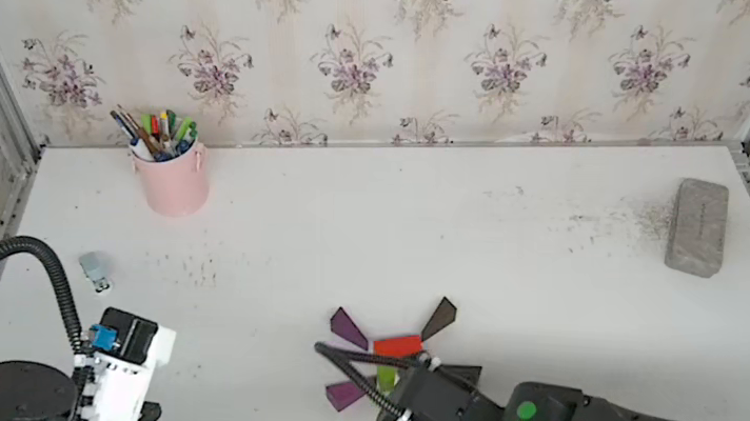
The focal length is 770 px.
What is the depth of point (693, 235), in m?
1.080
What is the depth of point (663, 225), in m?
1.133
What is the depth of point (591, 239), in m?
1.118
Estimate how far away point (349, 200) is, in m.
1.154
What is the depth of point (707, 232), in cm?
108.3
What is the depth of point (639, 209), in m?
1.156
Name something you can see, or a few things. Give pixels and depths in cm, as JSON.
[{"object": "grey board eraser", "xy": [698, 216], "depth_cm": 110.4}, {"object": "pink pen holder cup", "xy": [173, 196], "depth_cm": 112.9}]
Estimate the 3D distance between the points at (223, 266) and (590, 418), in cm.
65.1
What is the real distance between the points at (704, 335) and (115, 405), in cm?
78.7
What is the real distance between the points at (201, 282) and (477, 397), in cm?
54.3
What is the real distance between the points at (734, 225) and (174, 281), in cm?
81.5
